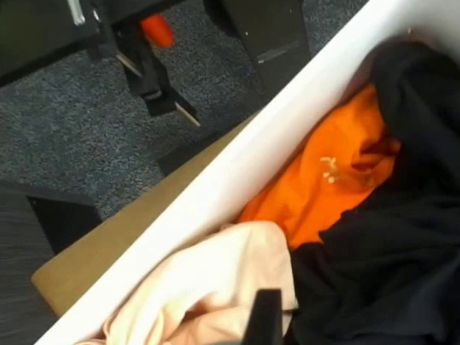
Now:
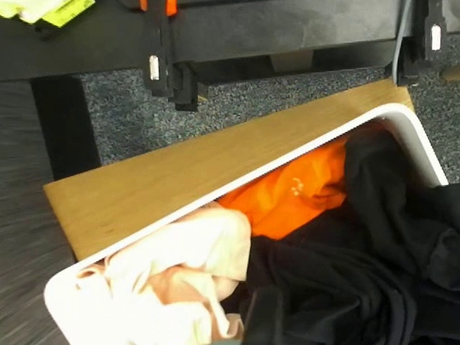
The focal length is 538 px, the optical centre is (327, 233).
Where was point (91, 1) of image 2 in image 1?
out of view
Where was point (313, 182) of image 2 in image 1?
[346, 147]
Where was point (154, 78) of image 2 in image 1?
[79, 23]
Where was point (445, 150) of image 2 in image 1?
out of view
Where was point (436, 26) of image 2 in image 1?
out of view
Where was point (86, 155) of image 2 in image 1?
hidden
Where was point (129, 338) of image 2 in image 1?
out of view
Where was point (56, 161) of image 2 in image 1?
hidden
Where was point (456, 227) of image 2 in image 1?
out of view
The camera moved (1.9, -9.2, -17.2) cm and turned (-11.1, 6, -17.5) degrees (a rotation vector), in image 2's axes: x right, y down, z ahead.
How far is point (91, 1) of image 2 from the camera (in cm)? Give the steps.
Same point in image 1: out of view, so can't triangulate
Depth by eye ≈ 45.4 cm
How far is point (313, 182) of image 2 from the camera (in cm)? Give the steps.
Same point in image 1: (346, 147)
Lens distortion: small
Without the rotation = (346, 147) rotated by (11.1, -6, 17.5) degrees = (333, 39)
Parallax in y = 39 - 182 = -143 px
Pixels from centre = 39 - 233 = -194 px
Depth = (focal length * move down - pixels from centre * move ahead) / parallax = (538 * (-9.2) - (-194) * (-17.2)) / (-143) = (-4949.6 - 3336.8) / (-143) = -8286.4 / (-143) = 57.9 cm
